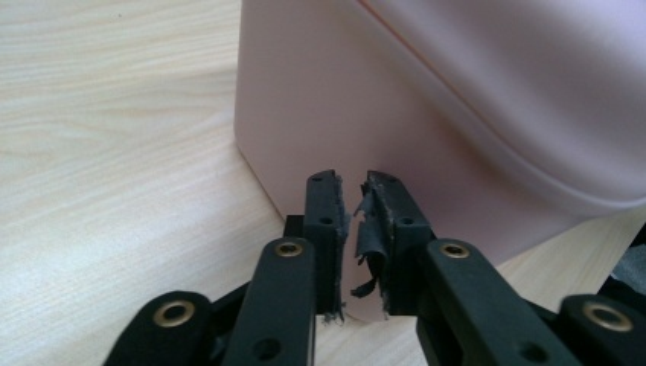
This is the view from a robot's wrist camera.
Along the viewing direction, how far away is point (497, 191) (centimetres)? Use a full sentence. Measured from the camera, point (497, 191) is 7.6 cm away.
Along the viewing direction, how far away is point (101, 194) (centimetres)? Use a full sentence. Measured from the camera, point (101, 194) is 16.9 cm away.
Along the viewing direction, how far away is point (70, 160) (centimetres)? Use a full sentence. Measured from the camera, point (70, 160) is 17.5 cm away.
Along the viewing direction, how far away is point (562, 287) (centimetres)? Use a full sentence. Measured from the camera, point (562, 287) is 22.0 cm away.
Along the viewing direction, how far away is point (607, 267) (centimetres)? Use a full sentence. Measured from the camera, point (607, 267) is 24.3 cm away.
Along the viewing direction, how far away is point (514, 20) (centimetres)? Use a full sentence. Measured from the camera, point (514, 20) is 7.6 cm away.
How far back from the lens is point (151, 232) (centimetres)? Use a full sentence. Looking through the camera, point (151, 232) is about 16.5 cm away.
